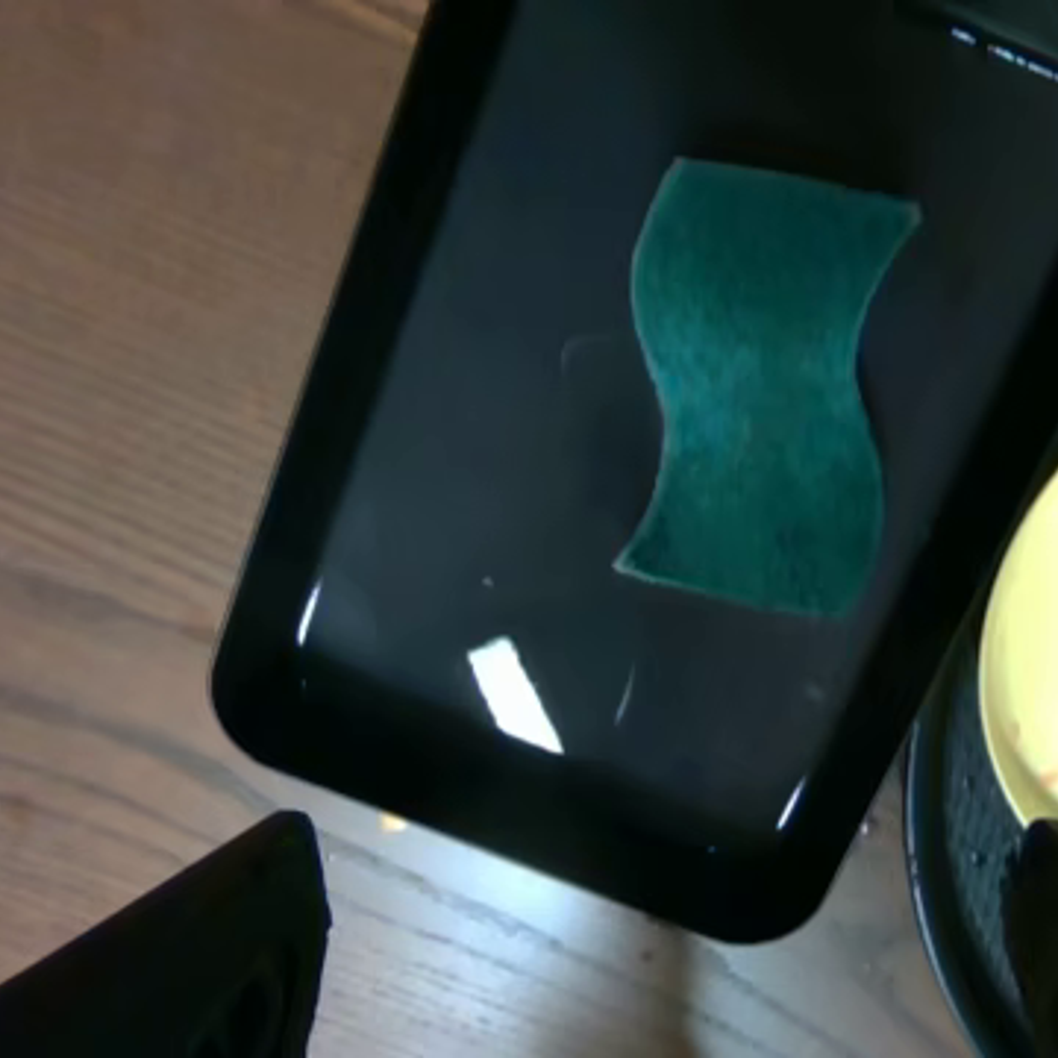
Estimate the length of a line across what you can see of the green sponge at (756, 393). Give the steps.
Physical size ≈ 11.4 cm
Edges: (731, 599), (784, 173)
Size in pixels = sqrt((784 - 731)^2 + (599 - 173)^2) = 429 px
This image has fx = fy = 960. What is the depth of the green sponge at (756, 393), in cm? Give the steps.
Depth = focal length * physical size / size in pixels = 960 * 11.4 / 429 = 25.5 cm
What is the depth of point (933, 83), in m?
0.267
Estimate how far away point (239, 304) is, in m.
0.284
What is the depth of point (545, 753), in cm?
31.1
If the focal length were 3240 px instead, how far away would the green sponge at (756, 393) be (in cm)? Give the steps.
Depth = focal length * physical size / size in pixels = 3240 * 11.4 / 429 = 86.1 cm
